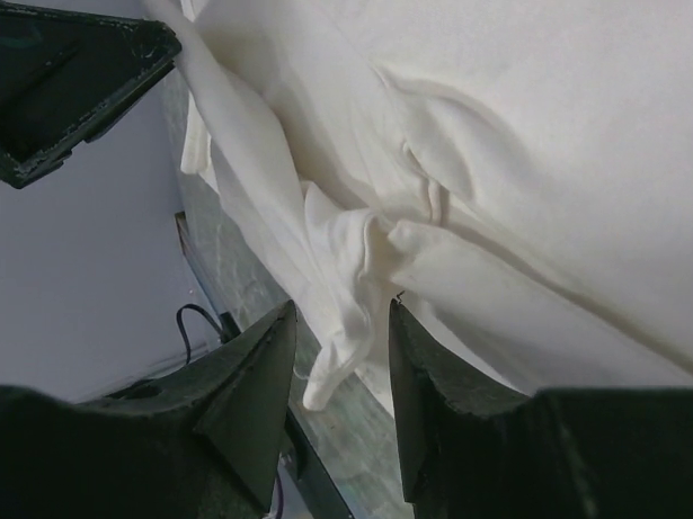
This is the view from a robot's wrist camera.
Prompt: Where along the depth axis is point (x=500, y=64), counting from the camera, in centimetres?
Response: 9.8 cm

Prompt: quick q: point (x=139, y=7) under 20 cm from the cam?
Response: No

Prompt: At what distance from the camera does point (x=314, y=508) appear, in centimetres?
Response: 45.9 cm

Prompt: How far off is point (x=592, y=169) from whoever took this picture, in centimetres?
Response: 8.8 cm

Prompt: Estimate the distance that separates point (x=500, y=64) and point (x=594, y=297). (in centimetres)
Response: 5.7 cm

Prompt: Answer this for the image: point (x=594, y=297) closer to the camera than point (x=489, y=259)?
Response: Yes

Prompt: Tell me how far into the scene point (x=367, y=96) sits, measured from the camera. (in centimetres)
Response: 14.3 cm

